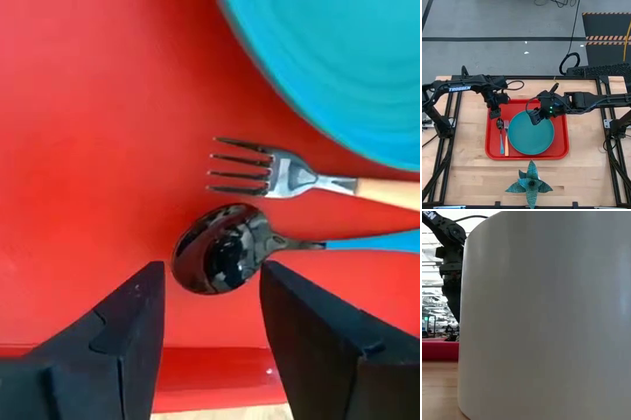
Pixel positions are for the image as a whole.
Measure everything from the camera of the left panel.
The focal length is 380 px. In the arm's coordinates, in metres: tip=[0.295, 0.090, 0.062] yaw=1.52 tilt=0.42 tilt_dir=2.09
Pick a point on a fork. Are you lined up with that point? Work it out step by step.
Fork: pixel (345, 190)
Spot straight below the gripper: (160, 241)
Offset right in the image: about 0.099 m
Offset up in the image: about 0.020 m
Image right, in the arm's axes = (cos(yaw), sin(yaw)) = (cos(1.52), sin(1.52)) = (0.051, 0.999)
Image up, in the arm's axes = (-sin(yaw), cos(yaw)) = (-0.999, 0.051)
Move = offset right * image right + offset up * image up = 0.099 * (0.051, 0.999) + 0.020 * (-0.999, 0.051) = (-0.015, 0.100) m
New position = tip + move = (0.295, 0.090) + (-0.015, 0.100) = (0.280, 0.190) m
Distance to move = sqrt((-0.015)^2 + 0.100^2) = 0.101 m
Lined up (within 0.02 m)? 0.101 >= 0.02, so no
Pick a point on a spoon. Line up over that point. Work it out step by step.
Spoon: pixel (231, 248)
Spot straight below the gripper: (160, 241)
Offset right in the image: about 0.027 m
Offset up in the image: about -0.003 m
Image right, in the arm's axes = (cos(yaw), sin(yaw)) = (cos(1.52), sin(1.52)) = (0.051, 0.999)
Image up, in the arm's axes = (-sin(yaw), cos(yaw)) = (-0.999, 0.051)
Move = offset right * image right + offset up * image up = 0.027 * (0.051, 0.999) + (-0.003) * (-0.999, 0.051) = (0.004, 0.027) m
New position = tip + move = (0.295, 0.090) + (0.004, 0.027) = (0.299, 0.117) m
Distance to move = sqrt(0.004^2 + 0.027^2) = 0.027 m
Already lined up (within 0.02 m)? 0.027 >= 0.02, so no
